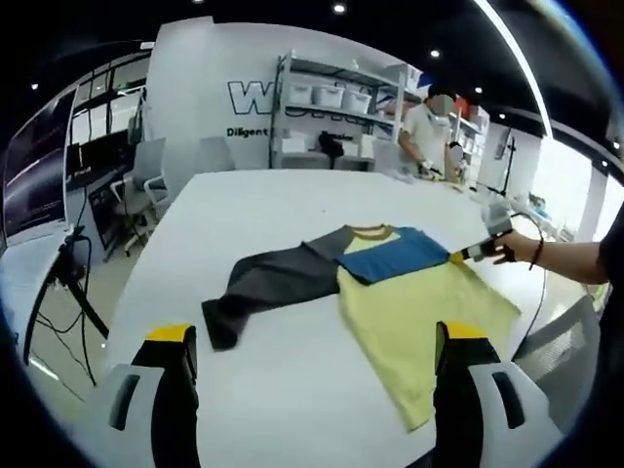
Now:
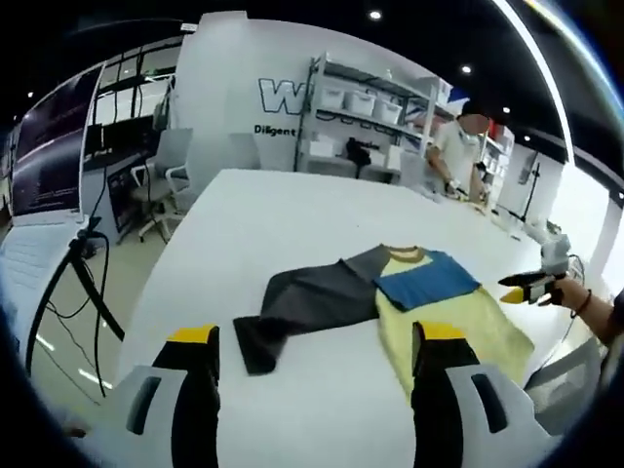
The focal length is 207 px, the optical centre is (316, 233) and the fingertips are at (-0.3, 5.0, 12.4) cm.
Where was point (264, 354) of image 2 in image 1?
[227, 331]
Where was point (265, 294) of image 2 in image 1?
[230, 278]
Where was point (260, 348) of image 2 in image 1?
[222, 325]
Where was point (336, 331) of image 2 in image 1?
[298, 307]
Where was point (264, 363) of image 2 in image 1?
[227, 339]
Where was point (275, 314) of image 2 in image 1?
[238, 294]
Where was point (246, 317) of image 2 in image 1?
[212, 300]
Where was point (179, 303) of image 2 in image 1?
[156, 295]
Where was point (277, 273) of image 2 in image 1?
[241, 258]
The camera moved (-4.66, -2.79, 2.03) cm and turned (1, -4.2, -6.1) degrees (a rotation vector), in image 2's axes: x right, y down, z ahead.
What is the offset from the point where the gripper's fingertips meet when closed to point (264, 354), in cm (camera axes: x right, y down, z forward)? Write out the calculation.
Same point in image 1: (227, 331)
Lens distortion: too large to triangulate
Depth by eye ≈ 20.9 cm
Right of the camera ≈ -6.2 cm
Down from the camera ≈ 14.3 cm
From the fingertips = (right, down, depth) − fingertips = (-6.2, 14.3, 20.9) − (-0.3, 5.0, 12.4) = (-5.9, 9.3, 8.5) cm
Between the fingers? no
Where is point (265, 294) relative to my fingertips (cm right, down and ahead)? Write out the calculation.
Same point in image 1: (230, 278)
Lens distortion: too large to triangulate
Depth by eye ≈ 29.7 cm
Right of the camera ≈ -7.8 cm
Down from the camera ≈ 9.3 cm
From the fingertips = (right, down, depth) − fingertips = (-7.8, 9.3, 29.7) − (-0.3, 5.0, 12.4) = (-7.5, 4.3, 17.3) cm
Between the fingers? no
